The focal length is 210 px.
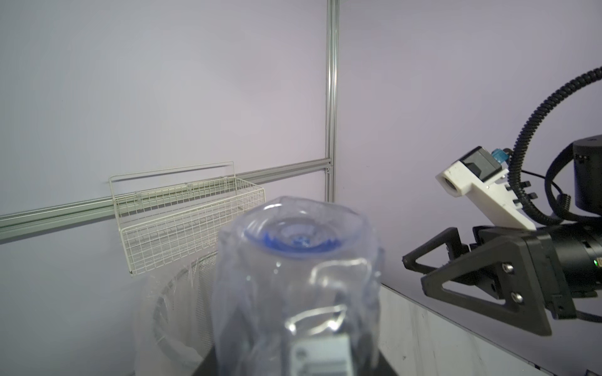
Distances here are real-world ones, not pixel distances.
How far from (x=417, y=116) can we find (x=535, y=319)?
0.592 meters

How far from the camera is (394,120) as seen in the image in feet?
2.254

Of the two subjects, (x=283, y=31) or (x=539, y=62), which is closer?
(x=539, y=62)

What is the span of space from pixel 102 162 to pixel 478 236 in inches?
24.14

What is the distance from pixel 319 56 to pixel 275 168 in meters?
0.421

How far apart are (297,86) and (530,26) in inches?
22.22

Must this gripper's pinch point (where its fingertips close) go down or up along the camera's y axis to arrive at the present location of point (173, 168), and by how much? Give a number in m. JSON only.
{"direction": "up", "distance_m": 0.087}

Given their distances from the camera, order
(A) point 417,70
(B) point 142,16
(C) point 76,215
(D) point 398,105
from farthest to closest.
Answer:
(D) point 398,105 > (A) point 417,70 > (B) point 142,16 > (C) point 76,215

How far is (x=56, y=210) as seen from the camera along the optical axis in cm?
37.2

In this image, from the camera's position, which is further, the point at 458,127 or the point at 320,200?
the point at 320,200

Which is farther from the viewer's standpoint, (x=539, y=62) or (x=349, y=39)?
(x=349, y=39)

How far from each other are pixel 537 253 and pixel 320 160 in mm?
703

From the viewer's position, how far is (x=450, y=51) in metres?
0.555

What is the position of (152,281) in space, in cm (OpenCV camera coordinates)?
(-23.5, 14.8, 34.7)

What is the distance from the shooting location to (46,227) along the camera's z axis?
365 mm

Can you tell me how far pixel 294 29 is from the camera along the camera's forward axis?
0.673 m

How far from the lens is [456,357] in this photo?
0.517 meters

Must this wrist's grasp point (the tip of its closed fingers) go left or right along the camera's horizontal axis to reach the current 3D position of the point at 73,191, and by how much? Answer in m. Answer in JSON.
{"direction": "left", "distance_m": 0.413}

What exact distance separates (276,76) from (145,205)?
1.586ft

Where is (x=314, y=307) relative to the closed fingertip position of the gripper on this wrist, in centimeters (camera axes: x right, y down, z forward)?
(0.6, -1.8, -3.3)

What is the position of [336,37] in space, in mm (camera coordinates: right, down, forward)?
(149, -506, 774)

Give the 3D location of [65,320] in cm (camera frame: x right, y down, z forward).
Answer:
(-45.4, 25.0, 41.6)

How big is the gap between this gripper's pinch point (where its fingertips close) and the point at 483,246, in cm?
18.6

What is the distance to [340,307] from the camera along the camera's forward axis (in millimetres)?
64

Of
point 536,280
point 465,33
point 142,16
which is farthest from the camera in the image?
point 465,33

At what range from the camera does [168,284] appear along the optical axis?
354 mm

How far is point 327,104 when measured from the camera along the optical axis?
2.736ft
